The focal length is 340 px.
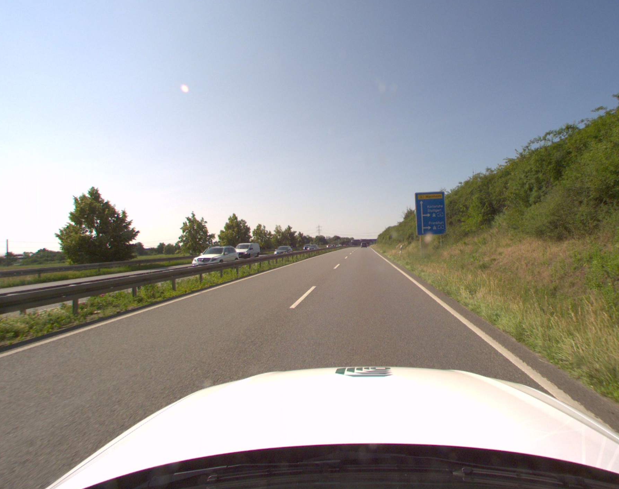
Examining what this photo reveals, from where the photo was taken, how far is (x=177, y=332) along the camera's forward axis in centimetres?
632

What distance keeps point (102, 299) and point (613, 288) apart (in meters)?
12.5

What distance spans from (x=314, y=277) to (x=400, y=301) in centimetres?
717

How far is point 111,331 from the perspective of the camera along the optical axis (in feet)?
22.0

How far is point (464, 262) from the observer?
17451mm

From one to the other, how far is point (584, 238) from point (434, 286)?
4855 millimetres

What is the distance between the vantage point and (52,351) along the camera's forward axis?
5.57 m

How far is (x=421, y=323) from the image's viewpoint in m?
5.95

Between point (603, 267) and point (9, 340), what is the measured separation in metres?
12.5

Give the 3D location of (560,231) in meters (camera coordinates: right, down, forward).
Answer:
(8.91, -0.45, 10.72)

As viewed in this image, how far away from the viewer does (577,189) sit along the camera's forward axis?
32.2 feet

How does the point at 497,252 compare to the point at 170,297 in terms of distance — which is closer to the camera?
the point at 170,297

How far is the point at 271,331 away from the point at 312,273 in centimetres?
1085

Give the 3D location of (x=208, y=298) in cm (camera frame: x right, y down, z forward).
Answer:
(-279, 151, 1021)

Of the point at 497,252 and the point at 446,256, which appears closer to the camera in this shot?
the point at 497,252

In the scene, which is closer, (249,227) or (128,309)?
(128,309)

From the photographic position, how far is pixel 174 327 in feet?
22.0

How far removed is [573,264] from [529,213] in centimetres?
434

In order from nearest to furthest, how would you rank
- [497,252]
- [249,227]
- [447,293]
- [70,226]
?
[447,293] < [497,252] < [70,226] < [249,227]

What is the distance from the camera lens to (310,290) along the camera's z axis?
10.7m

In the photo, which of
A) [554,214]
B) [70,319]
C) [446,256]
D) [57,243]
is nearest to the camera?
[70,319]

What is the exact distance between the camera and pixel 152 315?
7.94 metres

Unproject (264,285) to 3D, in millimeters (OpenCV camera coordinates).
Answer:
(-1482, 1461, 12417)
